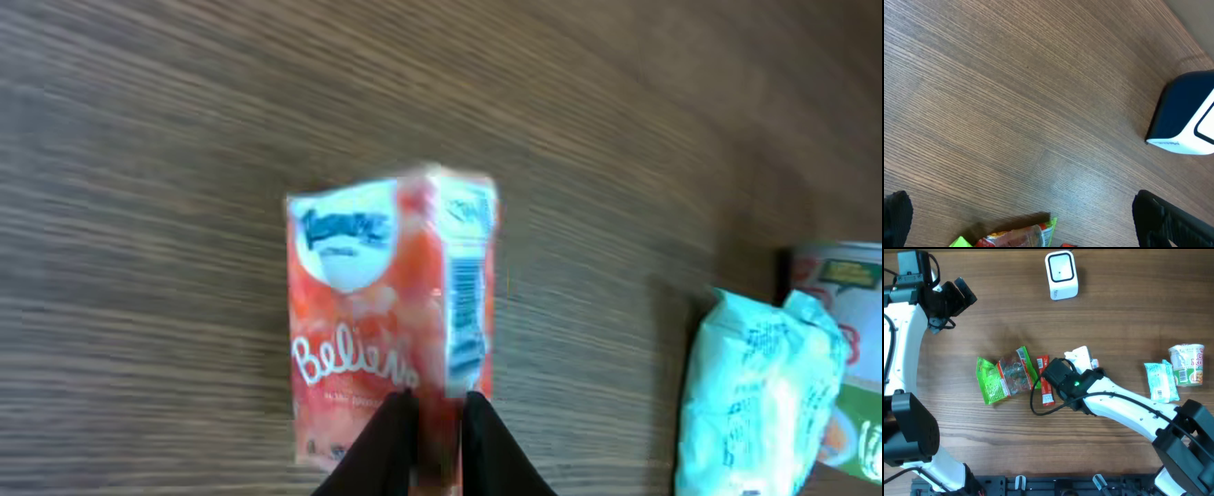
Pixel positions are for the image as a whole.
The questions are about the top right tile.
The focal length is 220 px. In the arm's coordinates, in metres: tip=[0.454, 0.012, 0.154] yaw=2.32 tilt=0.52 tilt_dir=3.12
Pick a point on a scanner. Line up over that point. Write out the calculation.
Scanner: pixel (1201, 112)
Going straight down, the gripper lands at: (967, 141)
Gap right in the picture ≈ 0.276 m
Gap up in the picture ≈ 0.033 m
Picture right, in the arm's axes = (cos(yaw), sin(yaw)) = (cos(2.32), sin(2.32)) = (-0.681, 0.732)
Picture up, in the arm's axes = (-sin(yaw), cos(yaw)) = (-0.732, -0.681)
Move = gap right * picture right + gap up * picture up = 0.276 * (-0.681, 0.732) + 0.033 * (-0.732, -0.681) = (-0.212, 0.180) m
Goal = tip + move = (0.454, 0.012) + (-0.212, 0.180) = (0.242, 0.192) m
Length of the move = sqrt((-0.212)^2 + 0.180^2) = 0.278 m
Lined up to begin with (within 0.02 m)? 0.278 >= 0.02, so no
